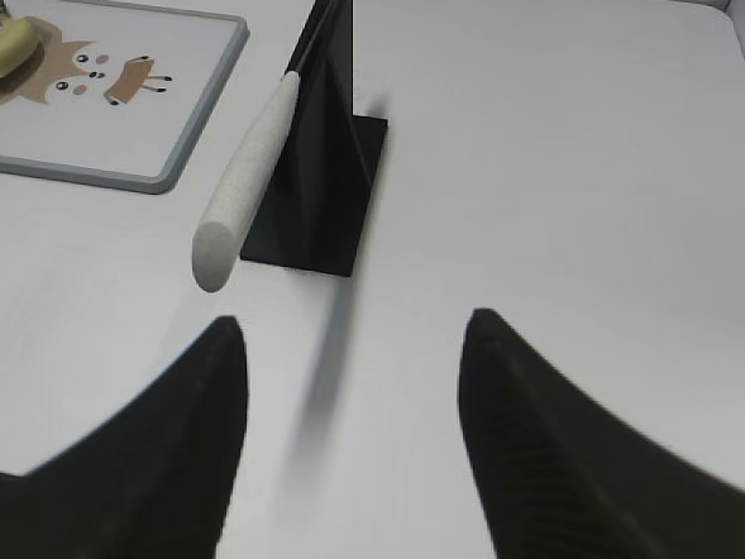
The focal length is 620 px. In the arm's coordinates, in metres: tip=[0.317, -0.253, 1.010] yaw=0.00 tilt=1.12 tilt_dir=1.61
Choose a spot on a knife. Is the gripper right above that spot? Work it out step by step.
Knife: at (248, 170)
Spot straight below the gripper: below the picture
Offset right in the picture ≈ -0.052 m
Offset up in the picture ≈ 0.141 m
Picture right, in the arm's axes = (cos(yaw), sin(yaw)) = (cos(0.00), sin(0.00)) = (1.000, 0.000)
Picture up, in the arm's axes = (-sin(yaw), cos(yaw)) = (0.000, 1.000)
Move = offset right · picture right + offset up · picture up = -0.052 · (1.000, 0.000) + 0.141 · (0.000, 1.000) = (-0.052, 0.141) m
Target = tip + move = (0.317, -0.253) + (-0.052, 0.141) = (0.265, -0.112) m
Length of the move = √((-0.052)² + 0.141²) = 0.150 m
Lined up (within 0.02 m)? 0.150 ≥ 0.02, so no
